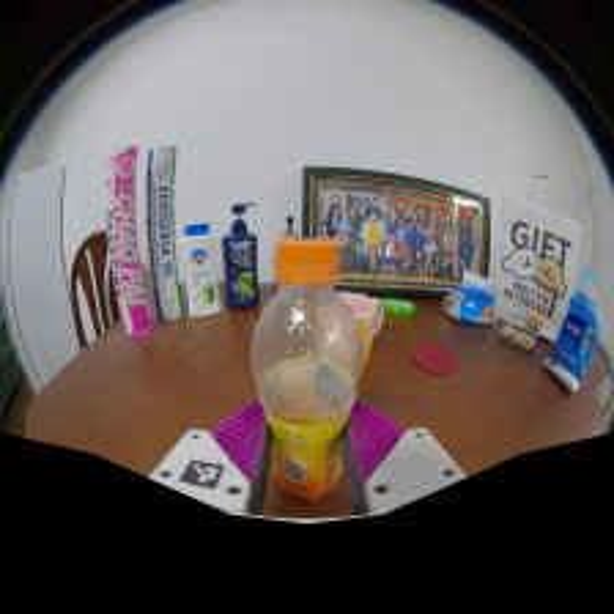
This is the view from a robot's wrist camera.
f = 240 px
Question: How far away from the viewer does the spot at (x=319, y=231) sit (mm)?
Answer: 630

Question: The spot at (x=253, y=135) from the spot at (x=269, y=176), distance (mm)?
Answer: 157

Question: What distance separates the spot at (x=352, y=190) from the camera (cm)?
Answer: 60.5

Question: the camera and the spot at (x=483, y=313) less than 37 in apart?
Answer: Yes

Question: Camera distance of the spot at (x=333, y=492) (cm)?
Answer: 17.1

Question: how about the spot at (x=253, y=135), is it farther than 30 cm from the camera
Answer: Yes

